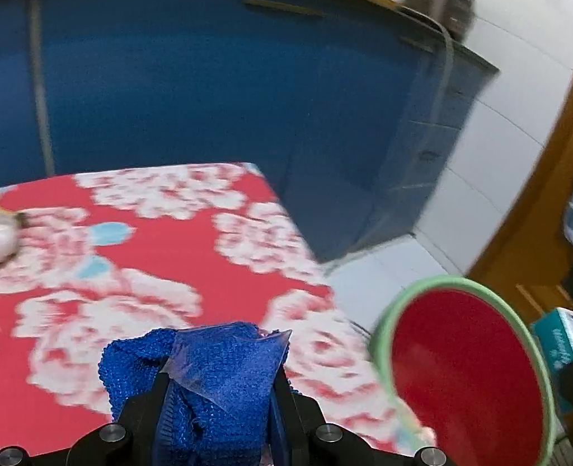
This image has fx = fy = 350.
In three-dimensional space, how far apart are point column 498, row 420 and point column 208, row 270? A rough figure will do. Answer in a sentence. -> distance from point column 498, row 420 to point column 208, row 270 is roughly 16 in
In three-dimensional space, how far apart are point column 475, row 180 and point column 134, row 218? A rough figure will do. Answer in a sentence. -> distance from point column 475, row 180 to point column 134, row 218 is roughly 48 in
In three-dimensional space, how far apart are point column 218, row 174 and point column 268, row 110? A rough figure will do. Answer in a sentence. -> distance from point column 218, row 174 to point column 268, row 110 is roughly 11 in
